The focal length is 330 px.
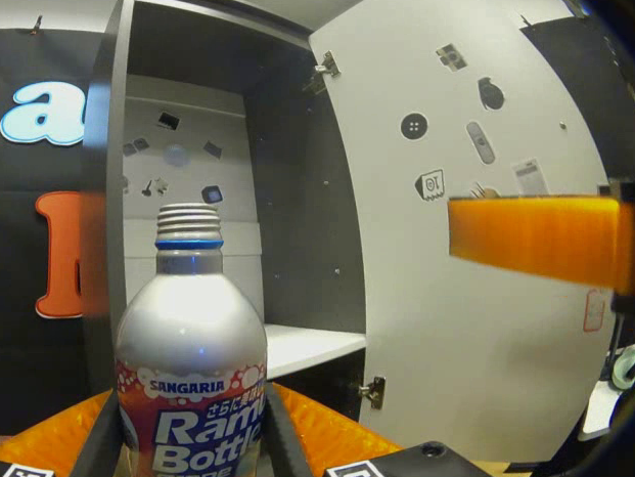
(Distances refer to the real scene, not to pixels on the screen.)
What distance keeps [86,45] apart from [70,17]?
95mm

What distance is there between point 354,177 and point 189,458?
0.211 meters

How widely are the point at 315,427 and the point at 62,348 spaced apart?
0.939ft

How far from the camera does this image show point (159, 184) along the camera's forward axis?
260mm

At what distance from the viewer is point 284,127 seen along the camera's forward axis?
0.292 meters

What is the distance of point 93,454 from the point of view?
5.4cm

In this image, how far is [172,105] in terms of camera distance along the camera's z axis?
0.944 feet

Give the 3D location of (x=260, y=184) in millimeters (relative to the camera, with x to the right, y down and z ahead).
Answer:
(-56, -61, 323)

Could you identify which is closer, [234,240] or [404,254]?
[404,254]

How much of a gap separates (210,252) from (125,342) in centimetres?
3.5

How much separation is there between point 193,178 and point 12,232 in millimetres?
195

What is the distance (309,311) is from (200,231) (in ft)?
0.636

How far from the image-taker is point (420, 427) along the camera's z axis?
17.2 centimetres

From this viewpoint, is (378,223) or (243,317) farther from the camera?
(378,223)

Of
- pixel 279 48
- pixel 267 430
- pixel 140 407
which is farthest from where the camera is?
pixel 279 48

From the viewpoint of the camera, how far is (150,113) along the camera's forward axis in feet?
0.884

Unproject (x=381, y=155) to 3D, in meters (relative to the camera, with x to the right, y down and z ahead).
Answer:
(0.047, -0.062, 0.215)

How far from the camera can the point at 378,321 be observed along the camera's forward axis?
0.686ft

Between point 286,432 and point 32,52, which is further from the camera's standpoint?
point 32,52

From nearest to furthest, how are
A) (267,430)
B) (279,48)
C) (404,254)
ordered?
(267,430) < (404,254) < (279,48)

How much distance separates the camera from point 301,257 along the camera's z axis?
271mm

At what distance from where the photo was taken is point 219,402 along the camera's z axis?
7.1cm

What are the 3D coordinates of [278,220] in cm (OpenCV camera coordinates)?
(-3.5, -1.8, 29.6)
